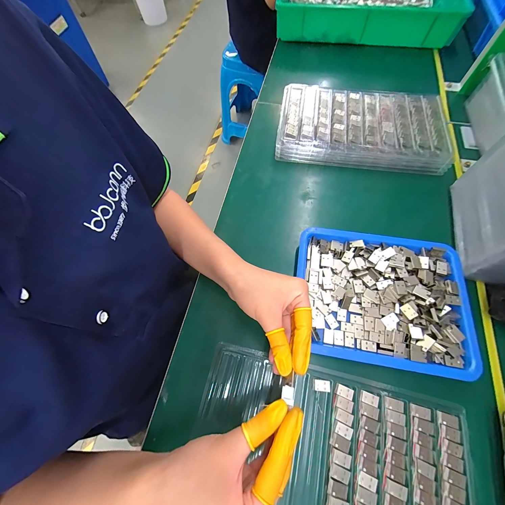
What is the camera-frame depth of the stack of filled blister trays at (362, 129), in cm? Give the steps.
Edges: (278, 121), (449, 136)
Physical size across the line of sight: about 32.3 cm
Size in pixels = sqrt((449 - 278)^2 + (136 - 121)^2) = 172 px
Focal length: about 230 px
Depth = focal length * physical size / size in pixels = 230 * 32.3 / 172 = 43.2 cm
